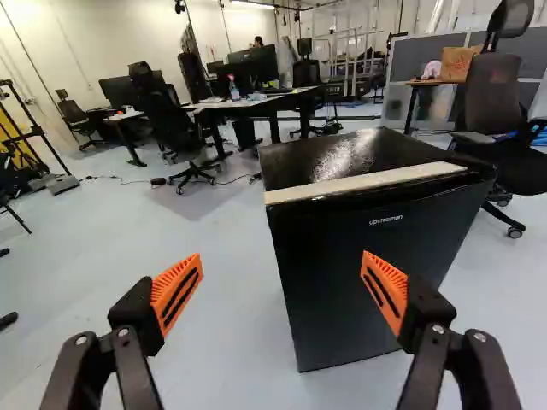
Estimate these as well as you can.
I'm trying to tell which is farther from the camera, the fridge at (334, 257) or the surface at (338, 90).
The surface at (338, 90).
